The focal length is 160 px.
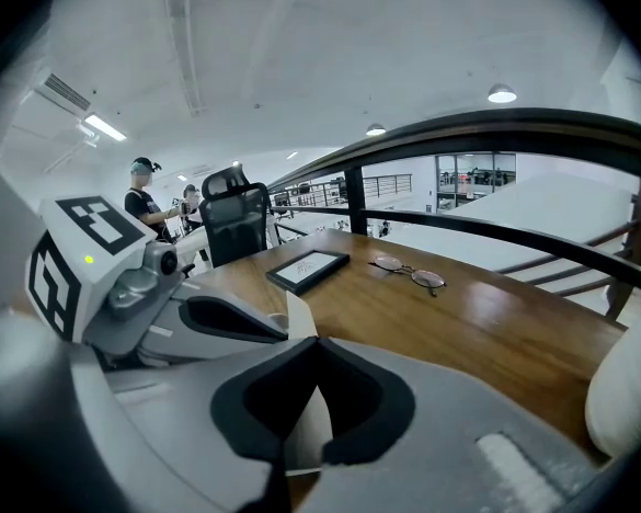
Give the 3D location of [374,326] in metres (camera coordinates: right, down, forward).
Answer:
(0.065, 0.084, 0.185)

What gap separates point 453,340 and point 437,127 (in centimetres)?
38.7

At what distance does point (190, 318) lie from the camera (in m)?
0.089

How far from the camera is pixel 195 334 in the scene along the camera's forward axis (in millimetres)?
80

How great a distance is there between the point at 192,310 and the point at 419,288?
0.905 ft

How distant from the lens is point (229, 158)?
343.4cm

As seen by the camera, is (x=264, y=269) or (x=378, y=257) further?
(x=264, y=269)

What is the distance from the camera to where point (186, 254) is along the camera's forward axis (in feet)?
3.125

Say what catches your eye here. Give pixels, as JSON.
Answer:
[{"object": "dark curved railing", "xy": [494, 129]}]

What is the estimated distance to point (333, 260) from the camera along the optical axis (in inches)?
13.41

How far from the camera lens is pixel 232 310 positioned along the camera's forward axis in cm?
12.0

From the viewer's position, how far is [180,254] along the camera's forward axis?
0.913m

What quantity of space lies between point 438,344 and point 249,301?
28.7cm

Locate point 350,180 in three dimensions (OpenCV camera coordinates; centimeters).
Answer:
(10.7, -27.5, 56.0)

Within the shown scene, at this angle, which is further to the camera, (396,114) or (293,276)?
(396,114)

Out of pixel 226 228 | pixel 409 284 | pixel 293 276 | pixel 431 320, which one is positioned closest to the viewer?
pixel 431 320

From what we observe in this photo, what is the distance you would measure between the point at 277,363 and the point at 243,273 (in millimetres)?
365

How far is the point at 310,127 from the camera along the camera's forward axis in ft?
11.482
